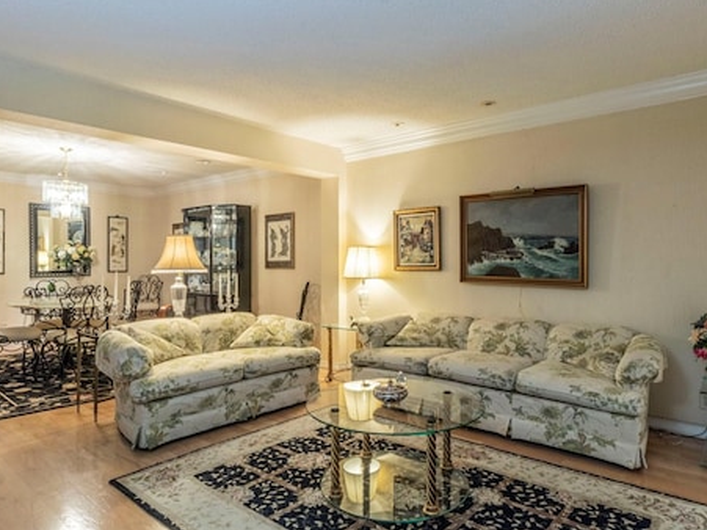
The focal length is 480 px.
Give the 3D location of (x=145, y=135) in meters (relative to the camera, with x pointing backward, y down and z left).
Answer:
(-3.97, -1.04, 1.66)

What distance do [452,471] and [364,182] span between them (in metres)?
3.51

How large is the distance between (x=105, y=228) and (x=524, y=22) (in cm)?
801

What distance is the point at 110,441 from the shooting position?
373 cm

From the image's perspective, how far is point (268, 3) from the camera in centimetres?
251

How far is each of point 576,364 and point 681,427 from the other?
907 millimetres

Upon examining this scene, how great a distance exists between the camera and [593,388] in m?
3.13

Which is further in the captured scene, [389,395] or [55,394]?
[55,394]

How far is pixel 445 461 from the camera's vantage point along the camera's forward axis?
9.63 feet

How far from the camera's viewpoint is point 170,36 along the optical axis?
292 centimetres

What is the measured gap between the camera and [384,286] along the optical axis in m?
5.47

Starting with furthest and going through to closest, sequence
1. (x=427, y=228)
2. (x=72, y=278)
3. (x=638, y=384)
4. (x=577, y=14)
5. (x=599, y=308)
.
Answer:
(x=72, y=278) → (x=427, y=228) → (x=599, y=308) → (x=638, y=384) → (x=577, y=14)

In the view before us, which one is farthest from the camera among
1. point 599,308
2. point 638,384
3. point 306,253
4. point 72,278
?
point 72,278

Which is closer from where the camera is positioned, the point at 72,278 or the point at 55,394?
the point at 55,394

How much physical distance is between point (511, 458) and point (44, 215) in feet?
26.1

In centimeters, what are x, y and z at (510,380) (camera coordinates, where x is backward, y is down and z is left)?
(-354, 87, -119)

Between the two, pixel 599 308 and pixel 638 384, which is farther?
pixel 599 308

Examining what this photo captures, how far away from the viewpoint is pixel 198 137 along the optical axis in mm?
4310

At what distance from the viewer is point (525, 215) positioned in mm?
4272

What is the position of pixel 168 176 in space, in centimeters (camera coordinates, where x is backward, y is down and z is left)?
(-771, -139, 287)

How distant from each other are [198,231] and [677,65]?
6253 millimetres

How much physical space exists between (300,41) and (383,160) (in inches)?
101

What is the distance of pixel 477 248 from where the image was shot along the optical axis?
4.63 meters
